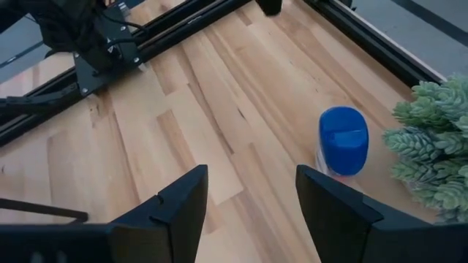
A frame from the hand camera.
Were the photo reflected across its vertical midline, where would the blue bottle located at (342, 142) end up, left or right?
Left
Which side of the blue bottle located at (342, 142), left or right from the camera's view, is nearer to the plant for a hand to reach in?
Right
